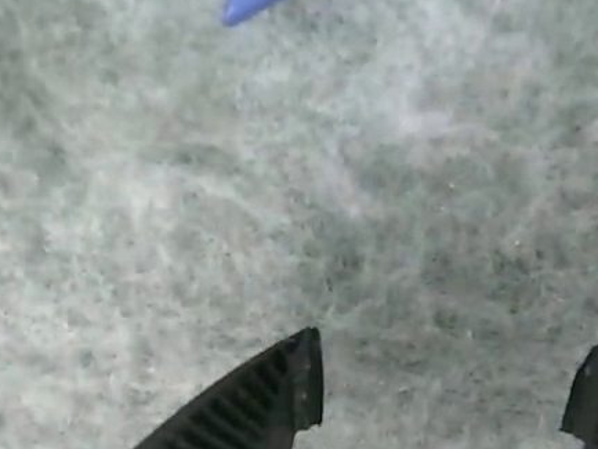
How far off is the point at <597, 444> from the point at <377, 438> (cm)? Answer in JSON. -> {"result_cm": 4.9}
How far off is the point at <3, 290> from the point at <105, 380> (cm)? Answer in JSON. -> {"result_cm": 2.6}
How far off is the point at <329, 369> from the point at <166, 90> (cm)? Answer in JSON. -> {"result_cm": 6.3}
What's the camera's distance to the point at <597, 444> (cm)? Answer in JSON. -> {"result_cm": 9.2}
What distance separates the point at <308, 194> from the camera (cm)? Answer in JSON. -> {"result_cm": 12.3}
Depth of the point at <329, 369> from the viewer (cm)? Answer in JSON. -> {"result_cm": 12.7}
